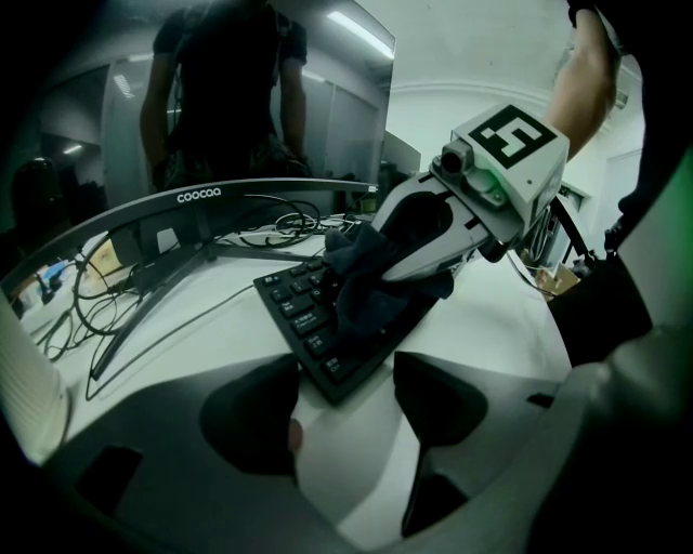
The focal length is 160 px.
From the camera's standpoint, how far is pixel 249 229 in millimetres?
332

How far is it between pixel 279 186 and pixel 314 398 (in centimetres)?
21.8

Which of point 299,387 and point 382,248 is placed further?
point 382,248

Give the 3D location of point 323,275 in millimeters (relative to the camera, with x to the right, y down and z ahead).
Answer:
(-24, 0, 161)

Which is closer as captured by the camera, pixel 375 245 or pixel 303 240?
pixel 375 245

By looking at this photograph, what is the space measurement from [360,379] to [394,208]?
5.81 inches

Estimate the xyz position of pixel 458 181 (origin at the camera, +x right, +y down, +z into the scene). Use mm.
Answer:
(95, -81, 113)

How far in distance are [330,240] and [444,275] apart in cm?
10.8

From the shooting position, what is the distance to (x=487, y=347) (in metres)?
0.12

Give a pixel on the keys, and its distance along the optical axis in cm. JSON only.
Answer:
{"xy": [299, 307], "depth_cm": 12.3}

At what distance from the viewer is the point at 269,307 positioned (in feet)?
0.40

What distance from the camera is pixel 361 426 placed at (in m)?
0.07

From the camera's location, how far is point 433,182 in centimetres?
13.4

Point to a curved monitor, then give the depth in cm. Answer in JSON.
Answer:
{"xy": [206, 200], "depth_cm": 12.7}

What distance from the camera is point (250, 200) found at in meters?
0.31

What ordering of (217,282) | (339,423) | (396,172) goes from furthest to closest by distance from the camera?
(396,172) > (217,282) > (339,423)

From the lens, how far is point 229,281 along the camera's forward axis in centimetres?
17.9

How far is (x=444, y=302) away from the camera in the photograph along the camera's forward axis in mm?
178

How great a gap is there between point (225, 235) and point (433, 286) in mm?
386
